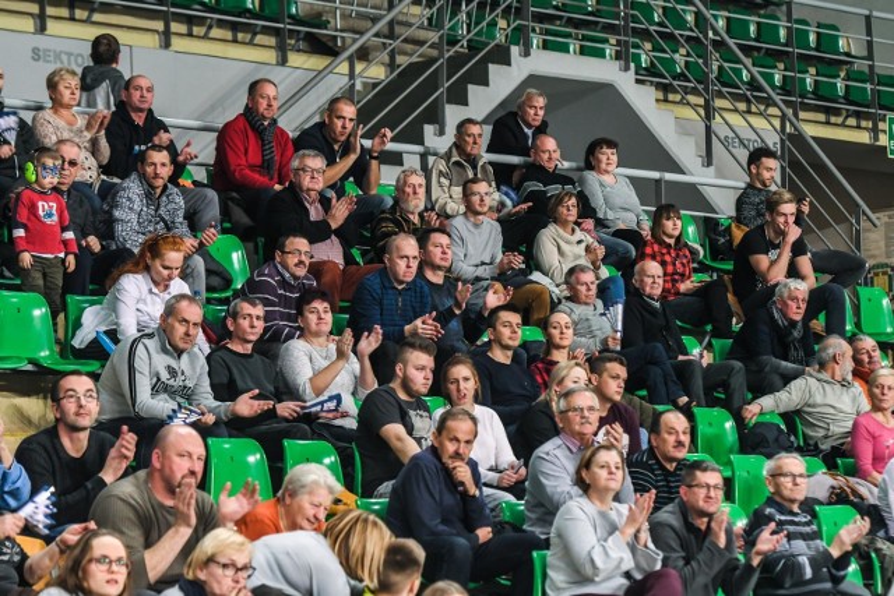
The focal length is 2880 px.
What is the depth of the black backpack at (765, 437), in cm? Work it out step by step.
Edges: (741, 434), (796, 445)
Real span: about 28.1 cm
Apparent span = sqrt((796 - 741)^2 + (445 - 434)^2) = 56 px
Distance = focal length * real span / apparent span = 2880 * 28.1 / 56 = 1445.1 cm
